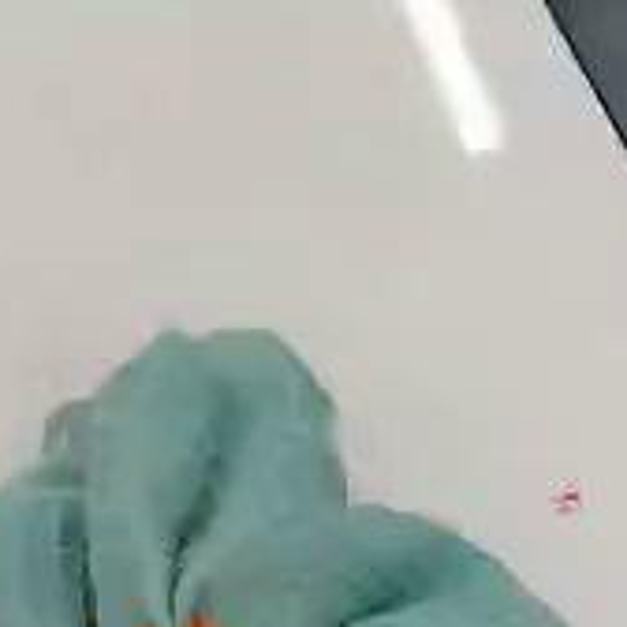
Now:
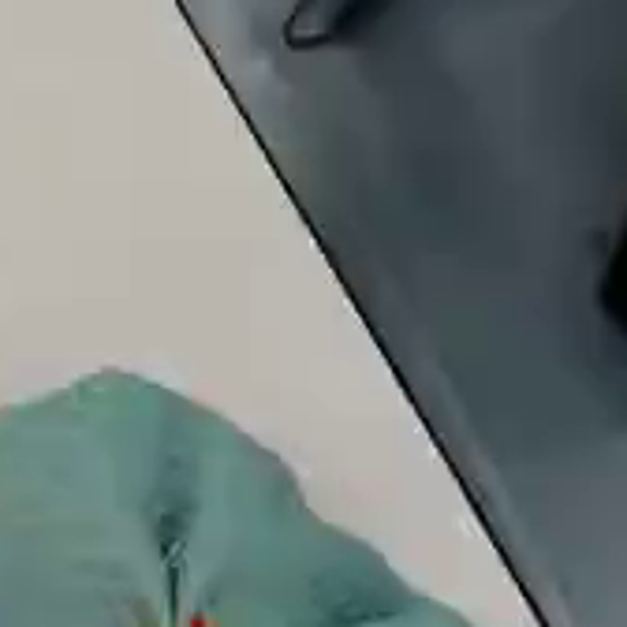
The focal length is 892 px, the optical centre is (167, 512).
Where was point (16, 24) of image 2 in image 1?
out of view
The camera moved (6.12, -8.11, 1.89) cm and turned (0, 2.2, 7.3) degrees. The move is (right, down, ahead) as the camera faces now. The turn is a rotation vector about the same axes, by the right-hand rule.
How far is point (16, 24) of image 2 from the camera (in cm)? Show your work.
In image 1: out of view, so can't triangulate
Depth by eye ≈ 32.9 cm
